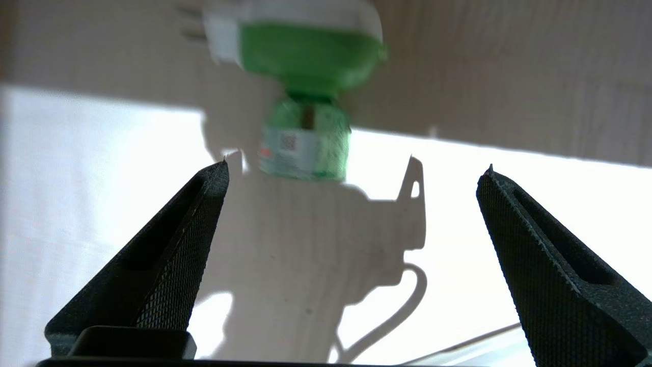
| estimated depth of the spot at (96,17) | 17.6 centimeters |
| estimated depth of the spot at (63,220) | 18.3 centimeters |
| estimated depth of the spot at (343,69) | 14.8 centimeters |
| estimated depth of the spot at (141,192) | 18.7 centimeters |
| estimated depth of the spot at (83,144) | 18.2 centimeters |
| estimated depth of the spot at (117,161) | 18.4 centimeters |
